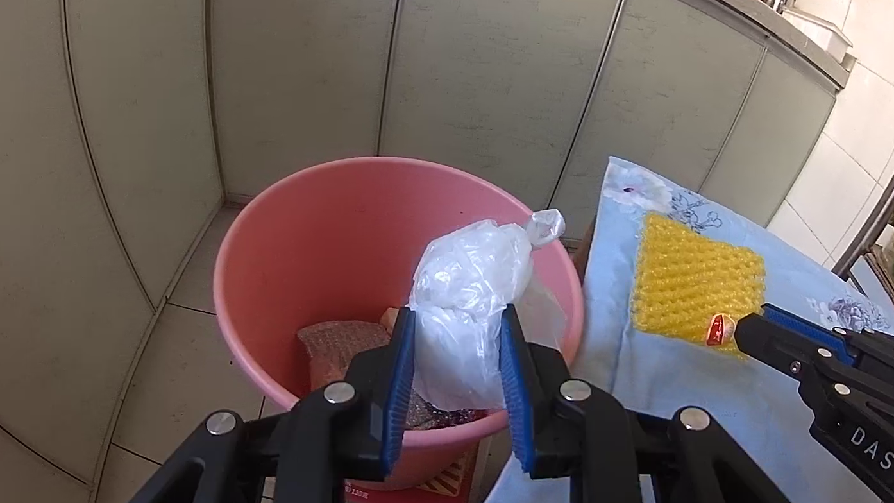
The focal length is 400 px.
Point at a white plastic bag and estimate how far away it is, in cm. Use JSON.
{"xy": [477, 269], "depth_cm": 11.8}
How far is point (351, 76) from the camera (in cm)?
69.6
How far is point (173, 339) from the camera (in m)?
0.582
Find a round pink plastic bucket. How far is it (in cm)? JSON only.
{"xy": [331, 242], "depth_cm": 31.5}
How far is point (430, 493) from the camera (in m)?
0.314
